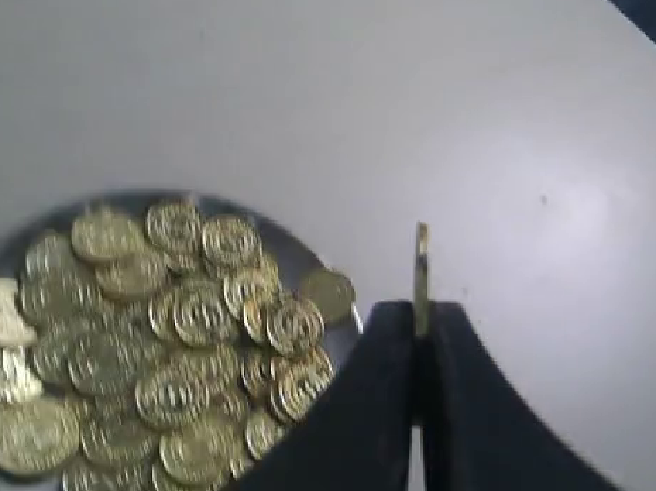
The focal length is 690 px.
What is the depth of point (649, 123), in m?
0.792
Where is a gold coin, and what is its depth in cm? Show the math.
Location: (35, 432)
Endpoints: (23, 403), (46, 473)
Size in pixels = sqrt((46 - 23)**2 + (473 - 403)**2) = 74 px
Physical size ~ 3.2 cm
Distance from the camera = focal length * physical size / size in pixels = 690 * 3.2 / 74 = 29.8 cm
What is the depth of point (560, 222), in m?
0.597
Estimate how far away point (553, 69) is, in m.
0.762
